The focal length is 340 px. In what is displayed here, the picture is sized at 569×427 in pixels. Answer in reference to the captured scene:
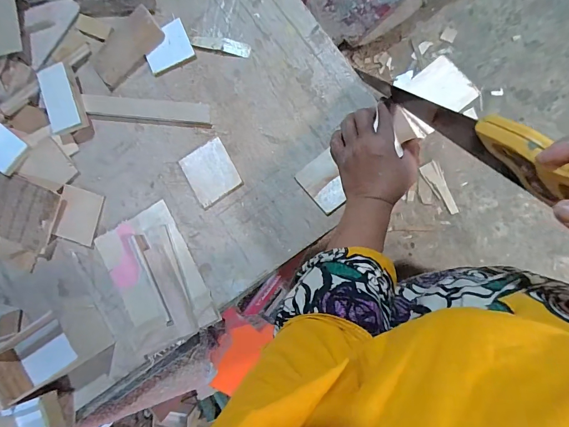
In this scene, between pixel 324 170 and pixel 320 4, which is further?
pixel 320 4

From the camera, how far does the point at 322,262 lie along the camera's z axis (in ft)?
1.213

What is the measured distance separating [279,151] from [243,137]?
58 millimetres

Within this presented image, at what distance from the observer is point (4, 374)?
532 mm

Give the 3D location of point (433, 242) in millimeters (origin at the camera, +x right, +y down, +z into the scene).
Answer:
(491, 95, 1127)

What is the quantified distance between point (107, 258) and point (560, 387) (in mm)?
560

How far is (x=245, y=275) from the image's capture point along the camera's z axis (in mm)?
513

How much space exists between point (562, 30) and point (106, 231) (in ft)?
4.427

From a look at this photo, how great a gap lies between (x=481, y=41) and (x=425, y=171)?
0.431m

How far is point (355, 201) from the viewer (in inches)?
17.18

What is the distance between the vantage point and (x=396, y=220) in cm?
115.0

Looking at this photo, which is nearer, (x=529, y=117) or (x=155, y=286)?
(x=155, y=286)

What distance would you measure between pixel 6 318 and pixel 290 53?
59.9 cm

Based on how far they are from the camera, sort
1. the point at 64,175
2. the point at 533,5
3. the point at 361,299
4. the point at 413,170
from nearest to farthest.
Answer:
the point at 361,299, the point at 413,170, the point at 64,175, the point at 533,5

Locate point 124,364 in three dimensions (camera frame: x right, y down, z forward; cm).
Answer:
(-25.8, 24.3, 54.4)

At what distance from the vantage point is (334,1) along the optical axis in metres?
1.049

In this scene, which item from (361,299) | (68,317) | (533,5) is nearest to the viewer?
(361,299)

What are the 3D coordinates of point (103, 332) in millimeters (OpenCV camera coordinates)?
(-285, 188, 533)

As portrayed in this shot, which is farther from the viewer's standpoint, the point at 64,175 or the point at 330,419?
the point at 64,175

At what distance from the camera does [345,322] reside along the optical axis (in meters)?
0.298

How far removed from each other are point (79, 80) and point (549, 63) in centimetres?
126.5

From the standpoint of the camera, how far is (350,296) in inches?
12.68

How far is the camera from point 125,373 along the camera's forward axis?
0.546 m
